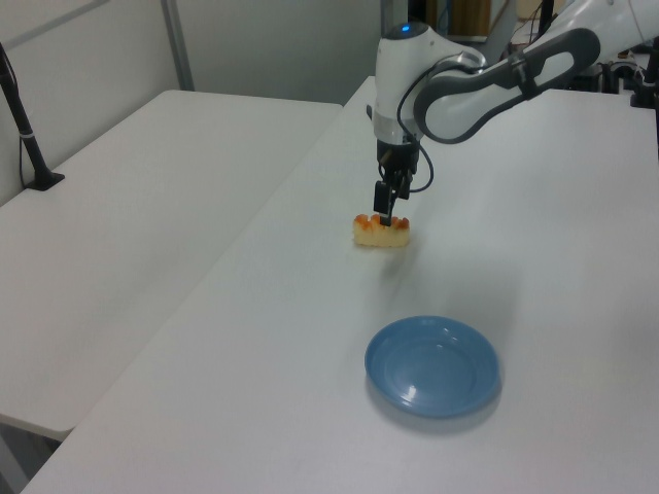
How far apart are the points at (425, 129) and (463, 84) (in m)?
0.086
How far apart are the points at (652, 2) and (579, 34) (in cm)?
9.2
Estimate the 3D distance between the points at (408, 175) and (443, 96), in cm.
27.2
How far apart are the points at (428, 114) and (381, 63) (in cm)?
13.3
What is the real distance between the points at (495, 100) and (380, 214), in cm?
32.6
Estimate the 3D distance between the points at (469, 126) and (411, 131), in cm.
14.5
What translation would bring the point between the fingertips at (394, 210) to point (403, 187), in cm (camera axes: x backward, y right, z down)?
-1.4, 1.7, -4.4
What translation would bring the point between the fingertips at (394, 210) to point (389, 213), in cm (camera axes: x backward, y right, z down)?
5.6, -1.5, 0.9
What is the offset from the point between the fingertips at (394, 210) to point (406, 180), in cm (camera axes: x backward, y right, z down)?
-0.2, 2.2, -5.7
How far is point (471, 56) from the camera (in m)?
0.955
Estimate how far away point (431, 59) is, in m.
0.959
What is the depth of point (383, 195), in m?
1.087
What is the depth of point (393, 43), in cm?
94.1
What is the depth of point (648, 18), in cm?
80.5
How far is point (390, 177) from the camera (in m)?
1.094
